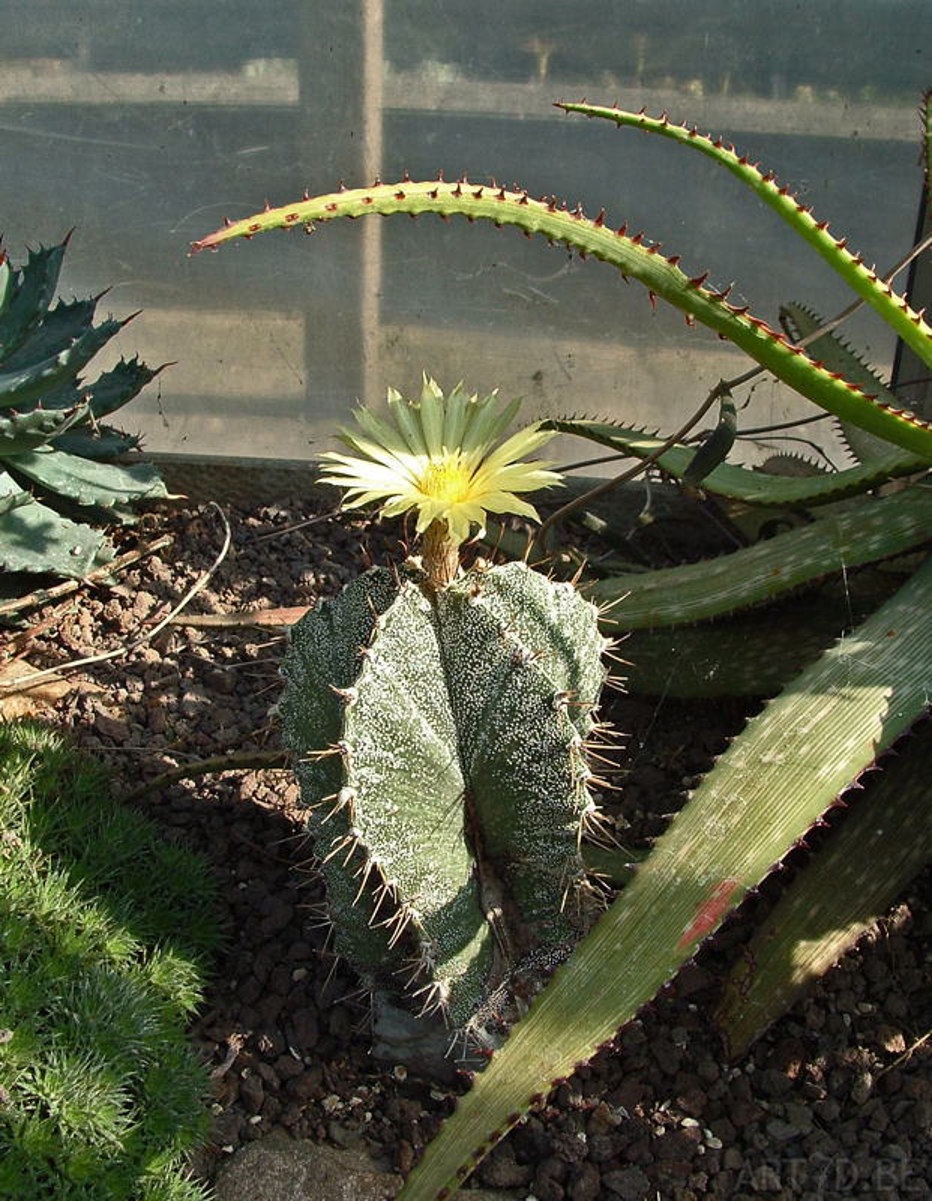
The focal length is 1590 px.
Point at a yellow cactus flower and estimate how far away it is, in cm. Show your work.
Location: (440, 461)
Edges: (323, 455), (551, 464)
Size in pixels = √((551 - 323)² + (464 - 455)²) = 228 px
Physical size ≈ 7.8 cm
Depth = focal length · physical size / size in pixels = 1590 · 7.8 / 228 = 54.4 cm
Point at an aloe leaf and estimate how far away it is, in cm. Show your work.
Location: (743, 475)
Edges: (545, 427), (920, 469)
Size in pixels = √((920 - 545)² + (469 - 427)²) = 377 px
Physical size ≈ 16.5 cm
Depth = focal length · physical size / size in pixels = 1590 · 16.5 / 377 = 69.6 cm
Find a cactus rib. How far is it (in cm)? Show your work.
Location: (446, 775)
Edges: (446, 590), (450, 1027)
Size in pixels = √((450 - 446)² + (1027 - 590)²) = 437 px
Physical size ≈ 14.8 cm
Depth = focal length · physical size / size in pixels = 1590 · 14.8 / 437 = 53.8 cm
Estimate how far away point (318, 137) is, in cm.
77.7
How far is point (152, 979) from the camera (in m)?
0.574
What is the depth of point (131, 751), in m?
0.681
